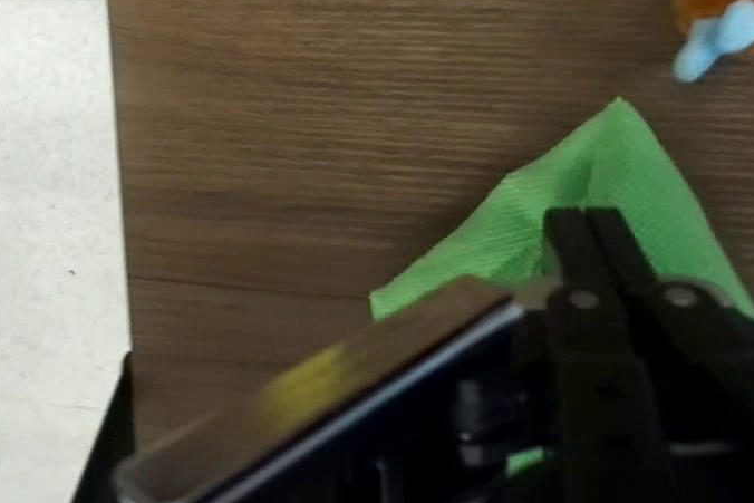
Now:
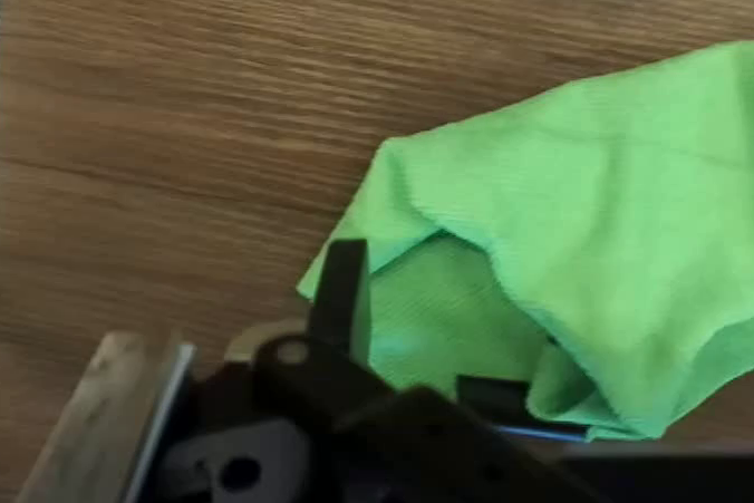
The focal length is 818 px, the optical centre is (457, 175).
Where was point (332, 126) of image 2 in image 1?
[432, 225]
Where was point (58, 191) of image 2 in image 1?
[194, 302]
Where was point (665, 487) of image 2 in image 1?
on the gripper
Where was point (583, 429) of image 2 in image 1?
hidden
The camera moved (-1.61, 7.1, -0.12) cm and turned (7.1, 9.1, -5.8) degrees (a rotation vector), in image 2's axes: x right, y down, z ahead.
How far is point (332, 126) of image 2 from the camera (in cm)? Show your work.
Match in image 1: (432, 225)
Lens distortion: small
With the camera's turn undone = (432, 225) rotated by (-7.1, -9.1, 5.8) degrees = (288, 320)
Disparity in y = 320 - 126 = 194 px
Pixels from centre = 320 - 175 = 145 px
Depth = (focal length × move down - pixels from centre × move ahead) / disparity = (818 × 7.1 - 145 × (-0.12)) / 194 = (5807.8 - (-17.4)) / 194 = 5825.2 / 194 = 30.0 cm
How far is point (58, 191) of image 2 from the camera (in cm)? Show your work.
Match in image 1: (194, 302)
Lens distortion: small
With the camera's turn undone = (194, 302) rotated by (-7.1, -9.1, 5.8) degrees = (14, 384)
Disparity in y = 384 - 191 = 193 px
Pixels from centre = 384 - 175 = 209 px
Depth = (focal length × move down - pixels from centre × move ahead) / disparity = (818 × 7.1 - 209 × (-0.12)) / 193 = (5807.8 - (-25.08)) / 193 = 5832.88 / 193 = 30.2 cm
